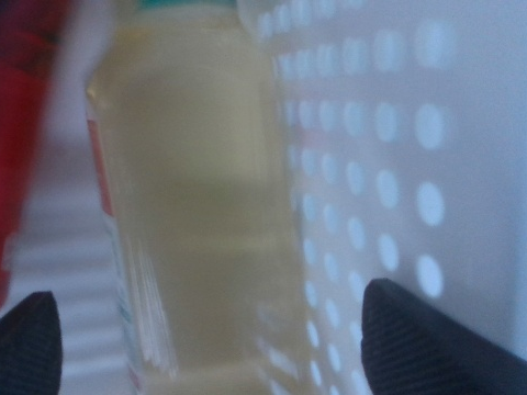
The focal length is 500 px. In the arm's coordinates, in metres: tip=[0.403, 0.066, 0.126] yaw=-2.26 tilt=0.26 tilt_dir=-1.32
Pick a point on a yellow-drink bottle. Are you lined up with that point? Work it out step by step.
Yellow-drink bottle: at (199, 187)
Going straight down, the gripper lands at: (179, 248)
Offset right in the image: about 0.009 m
Offset up in the image: about 0.023 m
Image right, in the arm's axes = (cos(yaw), sin(yaw)) = (cos(-2.26), sin(-2.26)) = (-0.636, -0.772)
Image up, in the arm's axes = (-sin(yaw), cos(yaw)) = (0.772, -0.636)
Move = offset right * image right + offset up * image up = 0.009 * (-0.636, -0.772) + 0.023 * (0.772, -0.636) = (0.012, -0.022) m
Goal = tip + move = (0.403, 0.066) + (0.012, -0.022) = (0.415, 0.044) m
Distance to move = sqrt(0.012^2 + (-0.022)^2) = 0.025 m
Lined up (within 0.02 m)? 0.025 >= 0.02, so no
